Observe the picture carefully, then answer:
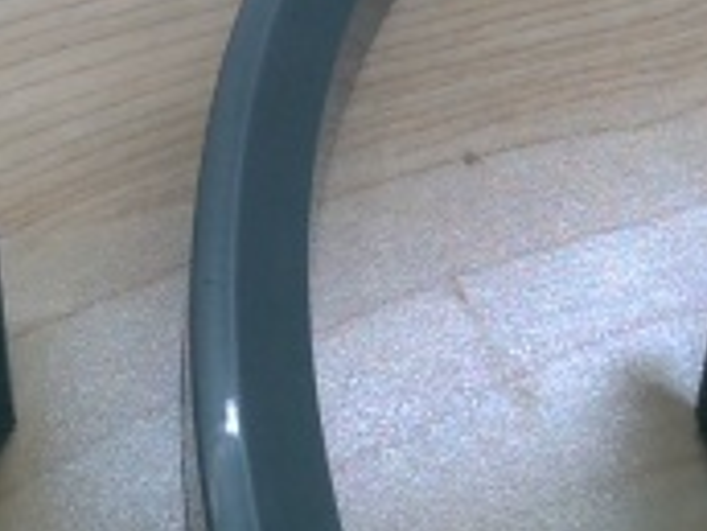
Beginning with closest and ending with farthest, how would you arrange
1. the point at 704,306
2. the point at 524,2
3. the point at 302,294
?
the point at 302,294 → the point at 704,306 → the point at 524,2

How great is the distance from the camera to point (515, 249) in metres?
0.116

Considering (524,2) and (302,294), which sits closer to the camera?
(302,294)

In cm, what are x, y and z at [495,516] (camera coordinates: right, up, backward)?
(1.5, -2.8, -10.1)

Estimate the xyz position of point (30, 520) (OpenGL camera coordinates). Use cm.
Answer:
(-3.6, -2.8, -9.6)

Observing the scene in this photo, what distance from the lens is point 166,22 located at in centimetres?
12.8

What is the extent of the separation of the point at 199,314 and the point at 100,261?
3.3 cm

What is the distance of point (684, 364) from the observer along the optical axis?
111 mm

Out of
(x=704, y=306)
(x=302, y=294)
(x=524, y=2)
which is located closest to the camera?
(x=302, y=294)

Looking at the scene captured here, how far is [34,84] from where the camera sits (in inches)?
4.80

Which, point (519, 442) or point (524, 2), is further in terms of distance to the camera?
point (524, 2)

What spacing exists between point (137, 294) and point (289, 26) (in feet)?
0.123

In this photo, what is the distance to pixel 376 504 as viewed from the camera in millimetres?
100

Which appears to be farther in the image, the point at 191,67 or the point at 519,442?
the point at 191,67

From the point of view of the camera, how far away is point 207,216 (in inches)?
3.46

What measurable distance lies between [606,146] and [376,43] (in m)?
0.035

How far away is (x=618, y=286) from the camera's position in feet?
0.377

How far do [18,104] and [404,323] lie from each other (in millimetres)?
61

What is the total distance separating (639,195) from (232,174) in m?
0.059

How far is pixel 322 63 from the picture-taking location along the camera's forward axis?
0.102m

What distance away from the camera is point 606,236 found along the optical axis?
0.388 feet

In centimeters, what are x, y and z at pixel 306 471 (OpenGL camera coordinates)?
(-0.4, -1.9, -8.1)
